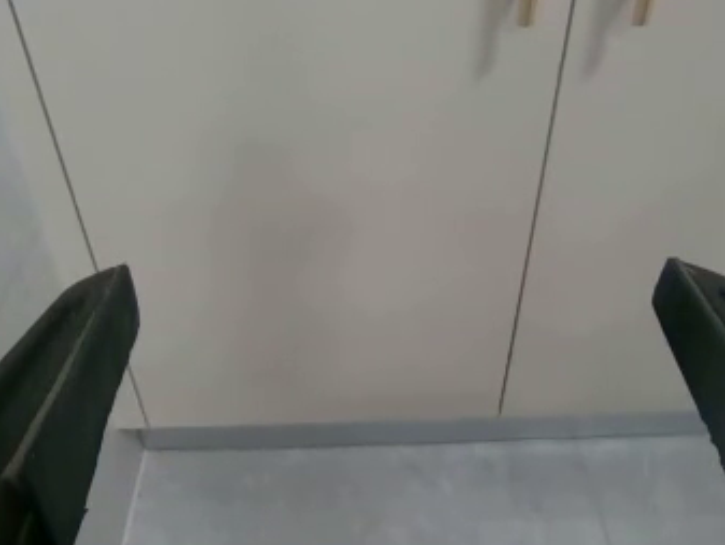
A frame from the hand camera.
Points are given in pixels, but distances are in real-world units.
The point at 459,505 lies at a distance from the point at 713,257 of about sixteen inches.
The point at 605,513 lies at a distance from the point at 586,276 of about thirteen inches.
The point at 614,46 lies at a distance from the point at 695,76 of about three inches.
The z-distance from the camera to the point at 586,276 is twenty-six inches.
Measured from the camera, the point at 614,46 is twenty-one inches away.
